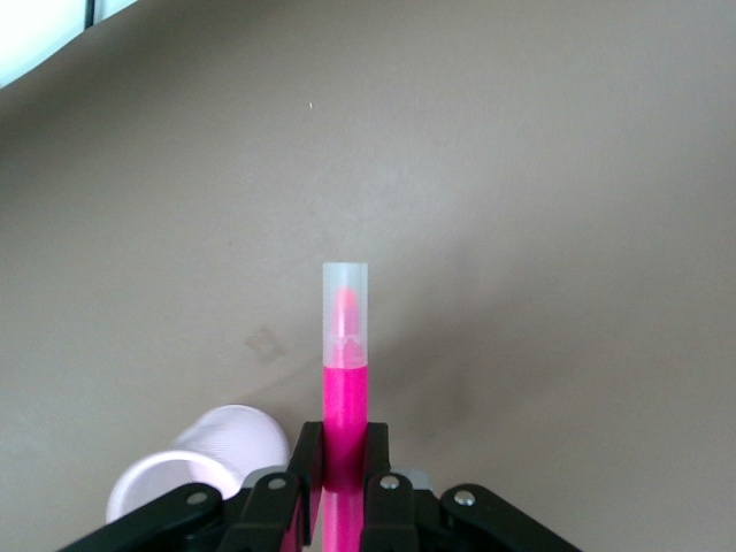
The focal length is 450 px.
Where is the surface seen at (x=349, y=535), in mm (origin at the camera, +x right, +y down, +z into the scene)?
(-7, 83, 144)

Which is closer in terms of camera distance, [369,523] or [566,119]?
[369,523]

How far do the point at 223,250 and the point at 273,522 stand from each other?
284 millimetres

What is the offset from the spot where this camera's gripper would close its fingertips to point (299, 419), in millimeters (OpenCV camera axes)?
(-48, 50, 198)

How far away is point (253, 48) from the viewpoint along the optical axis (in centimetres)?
34.2

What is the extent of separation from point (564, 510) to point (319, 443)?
30.3 cm

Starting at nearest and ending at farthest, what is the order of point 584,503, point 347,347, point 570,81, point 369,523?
point 369,523 < point 347,347 < point 570,81 < point 584,503

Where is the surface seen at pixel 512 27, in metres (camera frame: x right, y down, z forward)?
(0.106, -0.192, 0.334)

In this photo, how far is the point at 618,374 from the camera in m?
0.350

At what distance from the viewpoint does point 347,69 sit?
341mm

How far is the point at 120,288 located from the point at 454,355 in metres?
0.275

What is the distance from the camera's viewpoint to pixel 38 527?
376mm

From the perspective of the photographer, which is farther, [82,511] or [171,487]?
[82,511]

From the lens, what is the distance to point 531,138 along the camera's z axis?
0.339m

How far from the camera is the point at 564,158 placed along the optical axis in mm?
340

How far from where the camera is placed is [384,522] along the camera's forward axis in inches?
3.84

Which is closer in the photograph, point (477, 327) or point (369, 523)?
point (369, 523)

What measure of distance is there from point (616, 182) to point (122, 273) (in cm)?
39.6

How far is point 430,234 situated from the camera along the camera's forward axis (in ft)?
1.140

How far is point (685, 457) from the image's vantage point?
0.353 meters

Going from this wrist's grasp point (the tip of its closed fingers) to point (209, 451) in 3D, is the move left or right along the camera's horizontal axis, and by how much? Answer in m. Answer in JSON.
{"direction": "left", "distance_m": 0.091}

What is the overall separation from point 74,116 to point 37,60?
5.1 centimetres

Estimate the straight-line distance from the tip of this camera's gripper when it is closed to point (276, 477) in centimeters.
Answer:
4.8

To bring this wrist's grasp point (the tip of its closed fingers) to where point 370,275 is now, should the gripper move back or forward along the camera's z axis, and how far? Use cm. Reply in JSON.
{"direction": "forward", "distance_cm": 18.8}

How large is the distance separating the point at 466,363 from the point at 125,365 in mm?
277

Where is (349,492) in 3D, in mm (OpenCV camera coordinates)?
(-7, 69, 144)

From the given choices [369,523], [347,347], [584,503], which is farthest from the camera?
[584,503]
